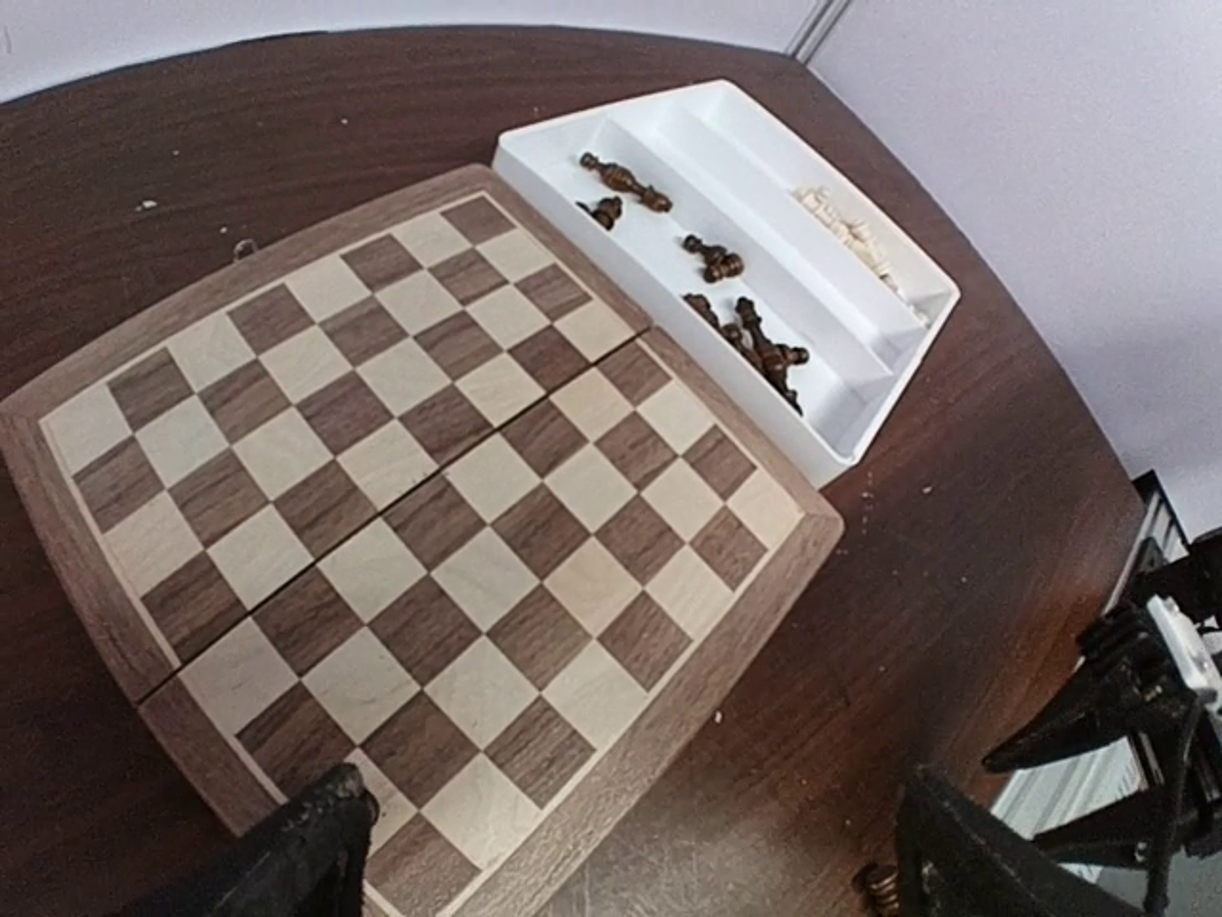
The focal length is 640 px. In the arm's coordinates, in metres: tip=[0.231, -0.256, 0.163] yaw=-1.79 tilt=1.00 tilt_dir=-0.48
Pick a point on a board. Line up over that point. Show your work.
Board: pixel (392, 505)
Spot straight below the gripper: (492, 809)
Offset right in the image ≈ -0.048 m
Offset up in the image ≈ 0.106 m
Image right, in the arm's axes = (cos(yaw), sin(yaw)) = (cos(-1.79), sin(-1.79)) = (-0.217, -0.976)
Image up, in the arm's axes = (-sin(yaw), cos(yaw)) = (0.976, -0.217)
Move = offset right * image right + offset up * image up = -0.048 * (-0.217, -0.976) + 0.106 * (0.976, -0.217) = (0.114, 0.024) m
Target = tip + move = (0.231, -0.256) + (0.114, 0.024) = (0.345, -0.232) m
Distance to move = sqrt(0.114^2 + 0.024^2) = 0.116 m
Lined up to begin with (within 0.02 m)? 0.116 >= 0.02, so no
